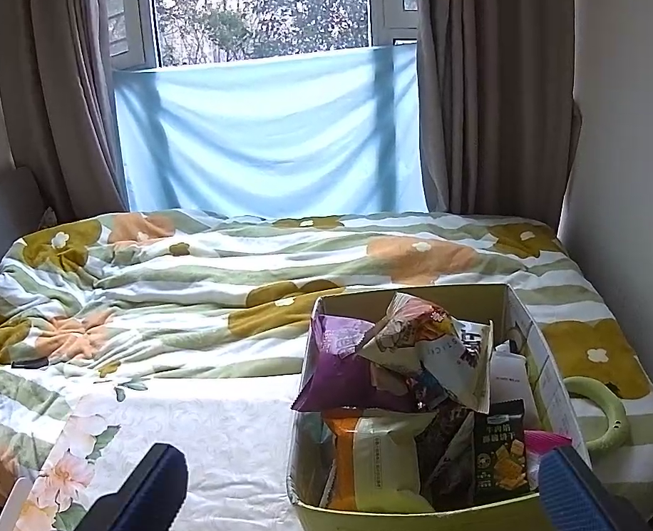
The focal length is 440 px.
The estimated depth of the spot at (428, 35) from the camera is 1.27 meters.
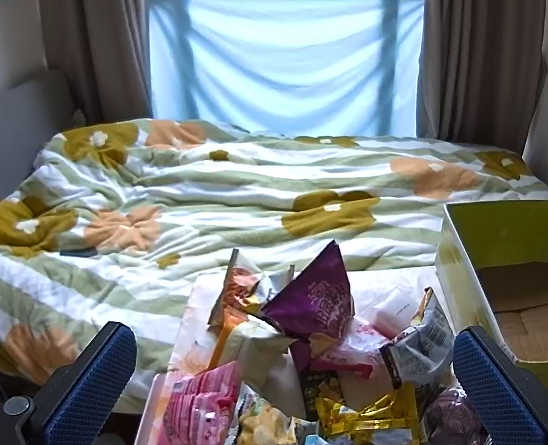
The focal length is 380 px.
The estimated depth of the spot at (149, 191) from the camera is 1.22 meters.
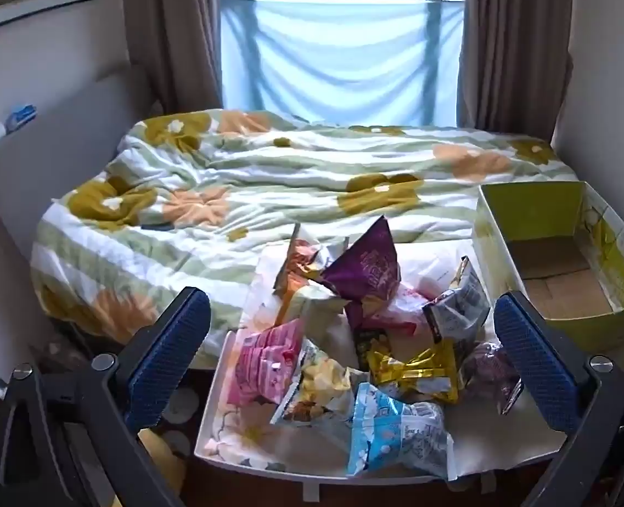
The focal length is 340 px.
The estimated depth of the spot at (301, 208) from the camera is 1.05 meters.
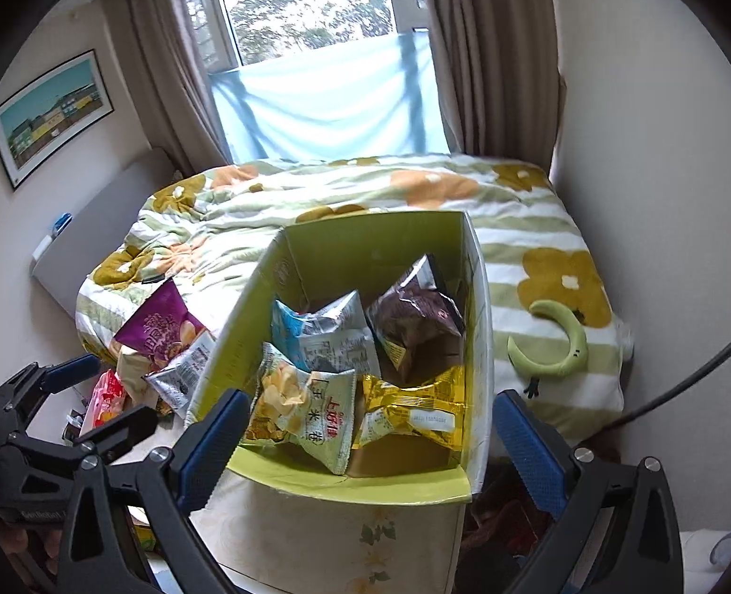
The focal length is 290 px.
The estimated depth of the spot at (553, 254) from the camera is 0.64 meters.
